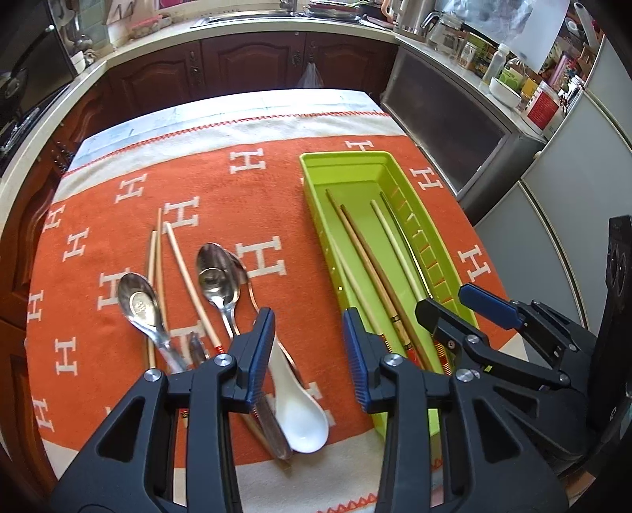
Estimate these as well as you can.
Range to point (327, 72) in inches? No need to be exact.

30 inches

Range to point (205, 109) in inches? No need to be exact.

15 inches

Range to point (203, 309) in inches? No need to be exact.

8 inches

